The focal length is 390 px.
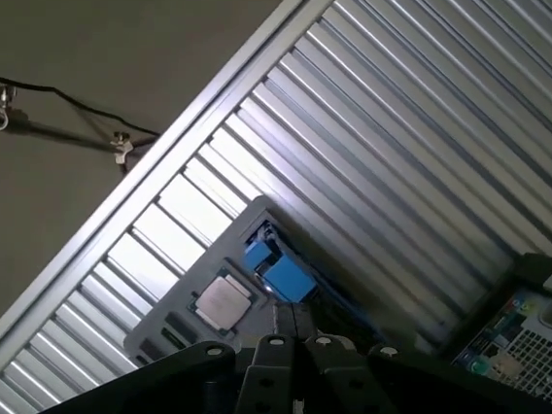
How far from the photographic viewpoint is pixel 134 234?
0.376 m

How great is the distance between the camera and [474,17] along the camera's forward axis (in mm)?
381

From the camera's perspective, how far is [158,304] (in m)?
0.374

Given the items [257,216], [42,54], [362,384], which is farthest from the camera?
[42,54]

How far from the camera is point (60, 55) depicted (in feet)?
3.695

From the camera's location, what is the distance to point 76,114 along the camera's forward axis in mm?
1134

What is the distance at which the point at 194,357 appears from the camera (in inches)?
4.10

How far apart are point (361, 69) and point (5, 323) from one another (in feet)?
1.423

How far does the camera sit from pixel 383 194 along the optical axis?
1.260 ft

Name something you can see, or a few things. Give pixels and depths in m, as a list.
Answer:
- open computer case [526, 334]: 0.331 m

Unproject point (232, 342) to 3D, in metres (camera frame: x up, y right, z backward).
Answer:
(-0.132, -0.042, -0.371)

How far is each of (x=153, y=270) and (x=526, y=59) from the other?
1.392 ft

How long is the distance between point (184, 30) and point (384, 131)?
95.9 centimetres

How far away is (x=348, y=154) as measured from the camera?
382 millimetres

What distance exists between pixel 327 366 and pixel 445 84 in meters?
0.361

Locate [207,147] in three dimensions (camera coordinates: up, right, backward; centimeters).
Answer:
(5.8, -6.7, -37.5)

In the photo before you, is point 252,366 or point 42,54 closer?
point 252,366

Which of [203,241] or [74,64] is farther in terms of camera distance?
[74,64]
